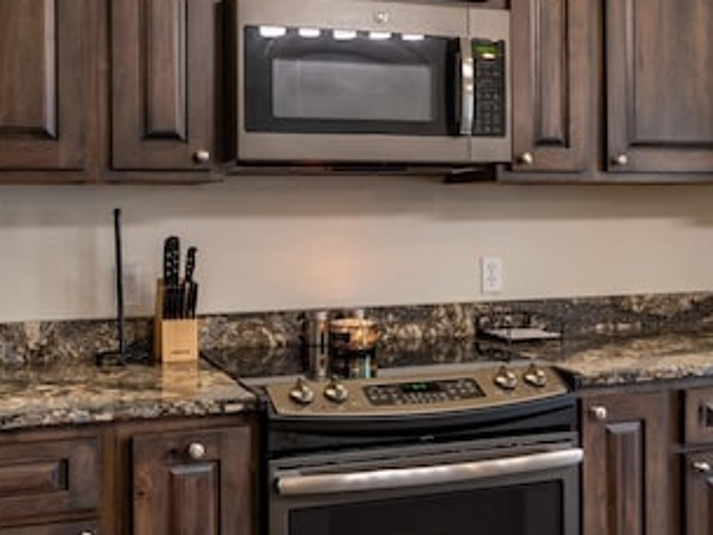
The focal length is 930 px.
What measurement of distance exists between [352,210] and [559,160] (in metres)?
0.61

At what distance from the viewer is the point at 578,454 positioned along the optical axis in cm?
231

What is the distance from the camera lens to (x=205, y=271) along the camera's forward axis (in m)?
2.58

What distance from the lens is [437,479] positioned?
7.04 ft

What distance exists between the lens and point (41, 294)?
2425 millimetres

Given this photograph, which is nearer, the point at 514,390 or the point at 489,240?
the point at 514,390

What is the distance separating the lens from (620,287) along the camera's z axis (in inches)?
123

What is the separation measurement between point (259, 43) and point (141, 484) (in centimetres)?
105

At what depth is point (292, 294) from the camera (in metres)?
2.69

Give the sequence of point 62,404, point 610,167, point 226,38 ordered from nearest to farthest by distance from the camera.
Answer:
1. point 62,404
2. point 226,38
3. point 610,167

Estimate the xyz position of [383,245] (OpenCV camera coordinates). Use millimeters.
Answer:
(78, -69, 2796)

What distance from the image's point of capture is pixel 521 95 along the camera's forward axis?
2.54m

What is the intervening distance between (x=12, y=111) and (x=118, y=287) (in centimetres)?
56

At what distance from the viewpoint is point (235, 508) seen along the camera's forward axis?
2015 mm

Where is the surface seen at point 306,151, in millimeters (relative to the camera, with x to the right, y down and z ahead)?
(-125, -285, 2246)

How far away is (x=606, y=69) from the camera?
104 inches

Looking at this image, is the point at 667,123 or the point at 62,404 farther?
the point at 667,123

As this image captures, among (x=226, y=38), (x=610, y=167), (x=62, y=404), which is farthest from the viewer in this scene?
(x=610, y=167)

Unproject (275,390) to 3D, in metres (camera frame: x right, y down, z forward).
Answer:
(-0.18, 0.27, 2.08)

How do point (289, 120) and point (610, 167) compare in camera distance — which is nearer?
point (289, 120)

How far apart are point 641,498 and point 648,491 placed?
3cm

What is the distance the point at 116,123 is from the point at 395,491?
1.06 meters

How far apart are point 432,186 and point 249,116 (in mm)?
818
